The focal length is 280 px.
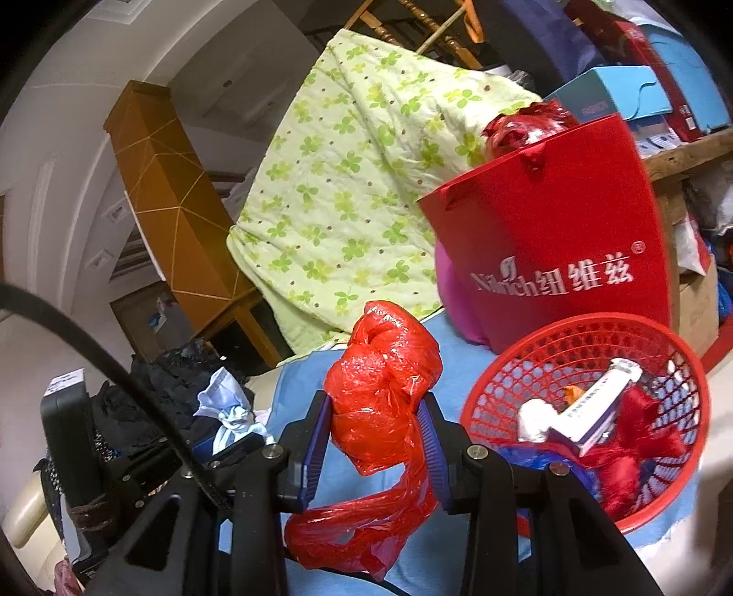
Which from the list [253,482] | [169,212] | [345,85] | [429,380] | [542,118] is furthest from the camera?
[169,212]

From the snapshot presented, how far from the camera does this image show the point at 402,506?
4.67 inches

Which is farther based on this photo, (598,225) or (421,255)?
(421,255)

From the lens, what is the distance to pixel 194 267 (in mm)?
1182

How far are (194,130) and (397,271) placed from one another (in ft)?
9.114

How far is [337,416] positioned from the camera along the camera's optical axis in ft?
0.381

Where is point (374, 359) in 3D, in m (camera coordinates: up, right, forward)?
(-0.017, 0.001, 0.127)

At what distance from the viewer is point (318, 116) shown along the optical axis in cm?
102.5

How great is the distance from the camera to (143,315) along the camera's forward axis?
345.9cm

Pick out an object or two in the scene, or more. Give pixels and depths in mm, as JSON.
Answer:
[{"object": "basket", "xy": [541, 366], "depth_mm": 279}, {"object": "knotted red plastic bag", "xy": [383, 366], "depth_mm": 124}]

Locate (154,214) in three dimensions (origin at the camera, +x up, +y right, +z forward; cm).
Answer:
(58.3, -117.7, 109.4)

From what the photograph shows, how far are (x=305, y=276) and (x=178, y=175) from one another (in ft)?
3.176

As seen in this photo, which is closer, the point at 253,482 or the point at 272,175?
the point at 253,482

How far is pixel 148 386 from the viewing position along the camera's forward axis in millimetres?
828

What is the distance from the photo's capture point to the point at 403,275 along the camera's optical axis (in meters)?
1.101

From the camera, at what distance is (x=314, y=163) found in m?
1.107

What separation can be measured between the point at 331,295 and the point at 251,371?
59.6 centimetres

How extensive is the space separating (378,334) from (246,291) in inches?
51.93
